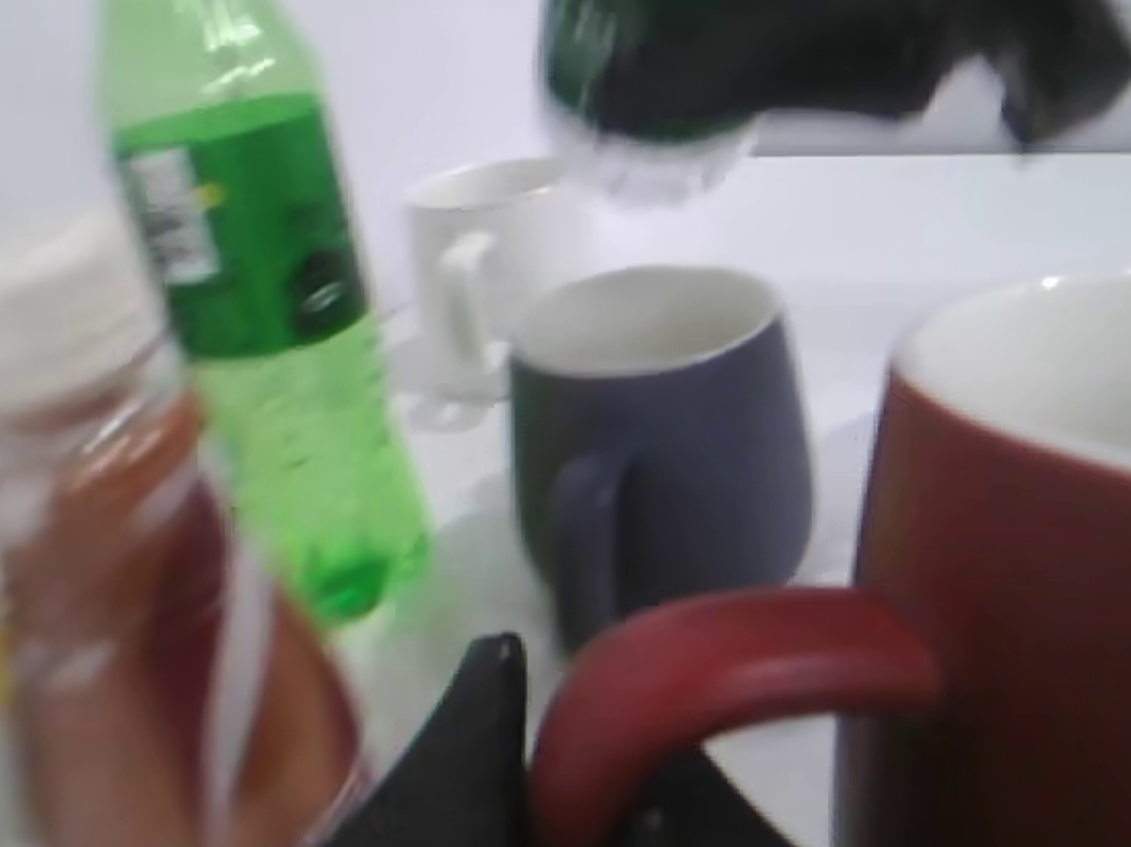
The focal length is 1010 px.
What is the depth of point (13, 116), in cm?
40.5
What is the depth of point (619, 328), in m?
0.308
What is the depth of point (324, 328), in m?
0.284
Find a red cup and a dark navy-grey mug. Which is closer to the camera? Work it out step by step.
Red cup: pixel (1002, 658), depth ≈ 8.1 cm
Dark navy-grey mug: pixel (662, 448), depth ≈ 25.5 cm
Comparison: 8.1 < 25.5
Closer to the camera: red cup
